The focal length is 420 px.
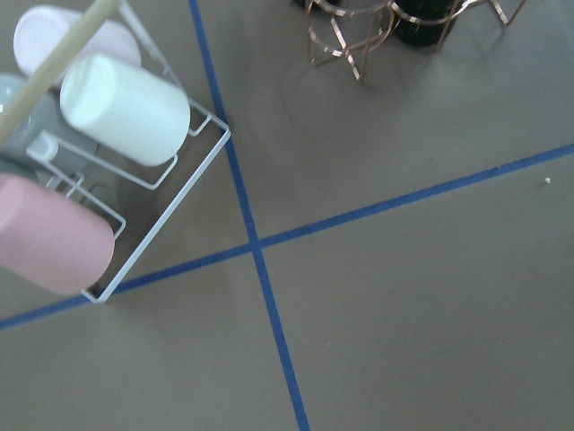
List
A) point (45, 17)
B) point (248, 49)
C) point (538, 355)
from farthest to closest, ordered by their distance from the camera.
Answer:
point (248, 49), point (538, 355), point (45, 17)

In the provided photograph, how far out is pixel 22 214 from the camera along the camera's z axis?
30.5 cm

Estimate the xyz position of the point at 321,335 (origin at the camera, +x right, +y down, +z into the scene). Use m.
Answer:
(0.034, 0.117, 0.415)

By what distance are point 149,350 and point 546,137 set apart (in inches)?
18.45

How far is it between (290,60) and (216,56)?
0.283ft

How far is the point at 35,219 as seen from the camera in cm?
31.3

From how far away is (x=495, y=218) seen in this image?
426 mm

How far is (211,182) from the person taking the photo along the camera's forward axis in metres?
0.456

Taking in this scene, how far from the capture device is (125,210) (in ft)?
1.486

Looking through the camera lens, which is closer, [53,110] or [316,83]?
[53,110]

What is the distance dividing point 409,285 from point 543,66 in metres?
0.285

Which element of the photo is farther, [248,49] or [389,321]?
[248,49]

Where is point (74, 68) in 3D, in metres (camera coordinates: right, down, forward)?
(-0.162, -0.114, 0.317)

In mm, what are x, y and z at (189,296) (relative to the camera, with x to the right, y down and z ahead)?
(-101, 81, 432)

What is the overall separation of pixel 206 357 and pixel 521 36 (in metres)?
0.487

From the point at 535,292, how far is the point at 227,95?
383 millimetres

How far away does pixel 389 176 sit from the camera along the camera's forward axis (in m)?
0.443

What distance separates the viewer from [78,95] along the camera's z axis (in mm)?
318

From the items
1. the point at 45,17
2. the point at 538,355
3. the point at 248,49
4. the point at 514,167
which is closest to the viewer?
the point at 45,17

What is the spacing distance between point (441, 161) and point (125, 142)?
313mm

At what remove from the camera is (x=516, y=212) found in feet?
1.396

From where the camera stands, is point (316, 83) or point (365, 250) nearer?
point (365, 250)

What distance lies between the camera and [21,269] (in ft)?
1.091
